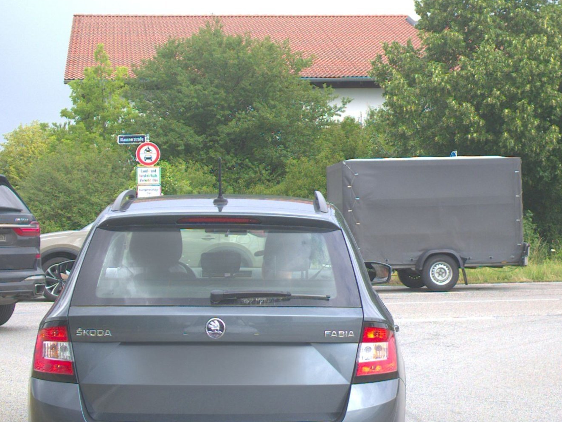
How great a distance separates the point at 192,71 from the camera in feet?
142

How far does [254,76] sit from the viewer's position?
42.9m

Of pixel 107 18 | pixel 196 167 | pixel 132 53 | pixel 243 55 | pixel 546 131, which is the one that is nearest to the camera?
pixel 546 131

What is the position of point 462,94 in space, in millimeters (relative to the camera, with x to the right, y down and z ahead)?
(4474, -2852, 35812)

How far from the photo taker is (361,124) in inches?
1726

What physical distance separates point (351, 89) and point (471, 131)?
58.9 ft

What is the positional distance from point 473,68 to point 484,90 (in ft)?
8.84

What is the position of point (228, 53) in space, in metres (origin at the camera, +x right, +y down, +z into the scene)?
(-1.53, -4.57, 42.45)

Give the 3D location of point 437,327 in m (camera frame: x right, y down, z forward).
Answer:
(1.71, 1.26, 15.80)

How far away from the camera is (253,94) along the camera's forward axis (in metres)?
42.8

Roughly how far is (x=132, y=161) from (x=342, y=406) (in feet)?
121

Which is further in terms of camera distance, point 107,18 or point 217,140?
point 107,18

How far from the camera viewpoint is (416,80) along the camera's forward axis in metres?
35.6

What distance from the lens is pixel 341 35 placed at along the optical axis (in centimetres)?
6072

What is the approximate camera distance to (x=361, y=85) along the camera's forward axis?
53432 mm

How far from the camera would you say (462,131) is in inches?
1417

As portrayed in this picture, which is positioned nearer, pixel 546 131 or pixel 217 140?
pixel 546 131

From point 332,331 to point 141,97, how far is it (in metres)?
39.0

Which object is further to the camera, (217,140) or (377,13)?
(377,13)

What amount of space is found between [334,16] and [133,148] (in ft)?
83.4

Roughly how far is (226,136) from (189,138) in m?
1.23

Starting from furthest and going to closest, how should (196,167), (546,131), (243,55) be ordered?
(243,55), (196,167), (546,131)

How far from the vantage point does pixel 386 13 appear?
6601 cm
